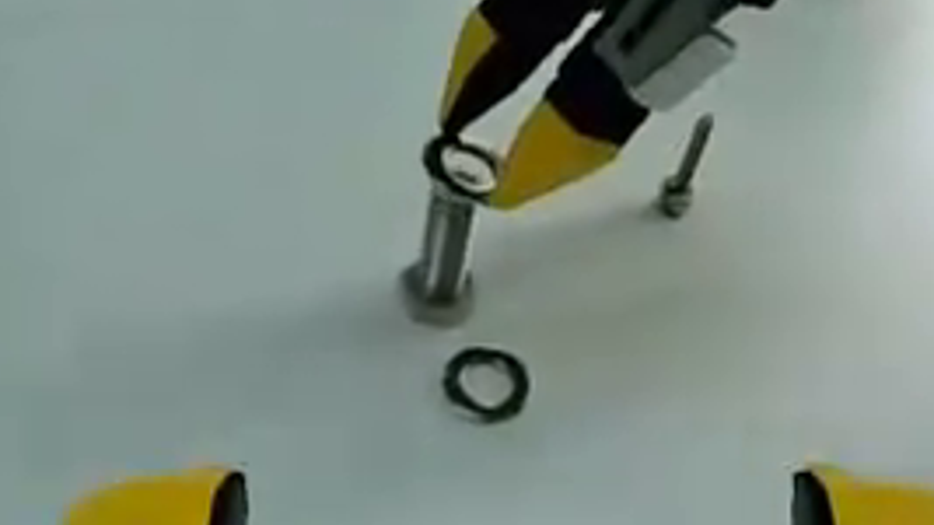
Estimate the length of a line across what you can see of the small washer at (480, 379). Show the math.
Physical size ≈ 3.4 cm
Endpoints: (450, 364), (525, 402)
Size in pixels = √((525 − 450)² + (402 − 364)²) = 84 px
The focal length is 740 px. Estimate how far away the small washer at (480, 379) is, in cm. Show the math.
Depth = focal length × physical size / size in pixels = 740 × 3.4 / 84 = 30.0 cm
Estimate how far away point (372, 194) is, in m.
0.37
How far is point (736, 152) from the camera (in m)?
0.47
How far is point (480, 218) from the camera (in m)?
0.37
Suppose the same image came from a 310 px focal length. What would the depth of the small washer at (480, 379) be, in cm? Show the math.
Depth = focal length × physical size / size in pixels = 310 × 3.4 / 84 = 12.5 cm
